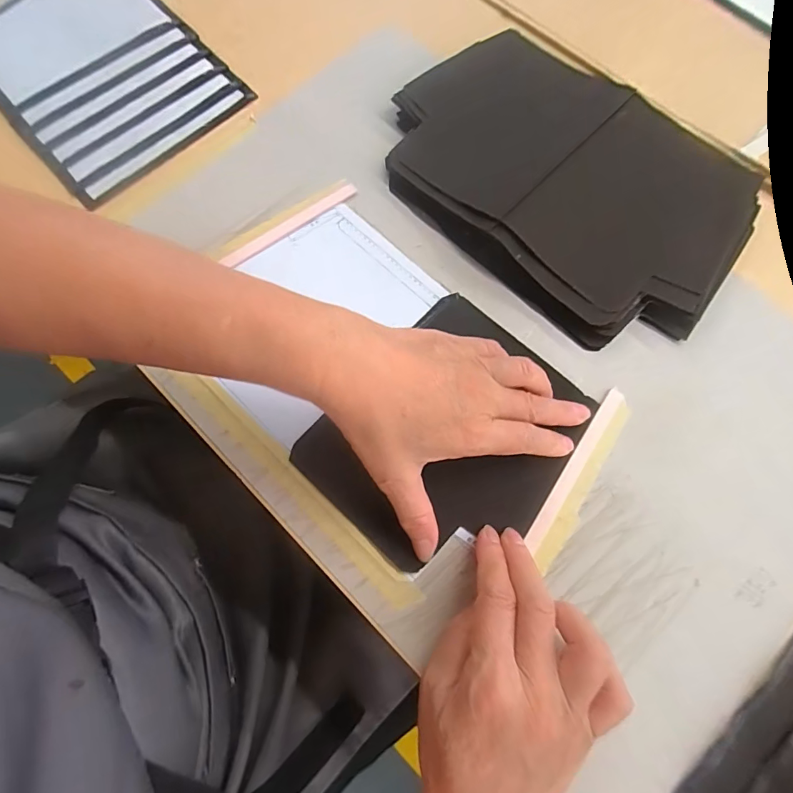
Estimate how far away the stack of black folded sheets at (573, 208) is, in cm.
35.0
